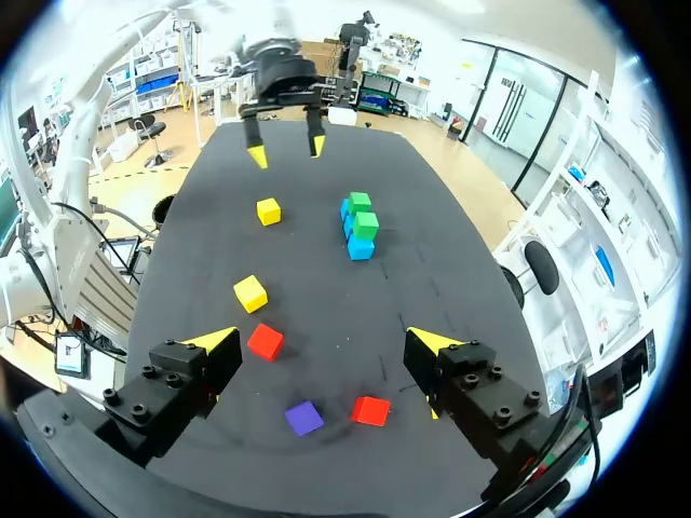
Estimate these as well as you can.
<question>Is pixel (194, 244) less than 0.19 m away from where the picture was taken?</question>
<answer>no</answer>
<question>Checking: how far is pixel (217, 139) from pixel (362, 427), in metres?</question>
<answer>about 0.739 m</answer>
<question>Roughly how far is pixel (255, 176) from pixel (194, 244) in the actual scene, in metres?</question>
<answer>about 0.210 m</answer>
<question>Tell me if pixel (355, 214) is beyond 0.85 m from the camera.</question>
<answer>no</answer>
